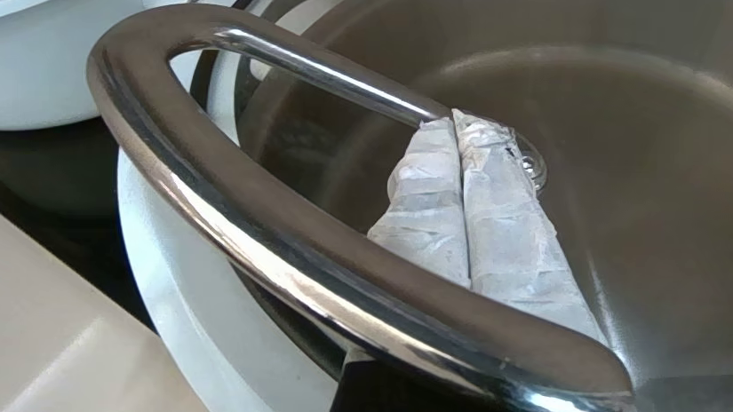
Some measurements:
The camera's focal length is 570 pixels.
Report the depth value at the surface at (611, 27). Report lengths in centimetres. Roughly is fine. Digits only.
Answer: 30
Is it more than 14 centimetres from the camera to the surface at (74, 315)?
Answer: Yes.
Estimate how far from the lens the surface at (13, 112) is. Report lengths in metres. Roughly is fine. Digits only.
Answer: 0.42
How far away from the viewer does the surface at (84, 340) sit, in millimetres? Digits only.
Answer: 339
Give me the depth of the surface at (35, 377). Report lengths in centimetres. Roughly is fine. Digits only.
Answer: 33
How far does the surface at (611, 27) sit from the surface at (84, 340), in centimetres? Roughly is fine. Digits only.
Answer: 34
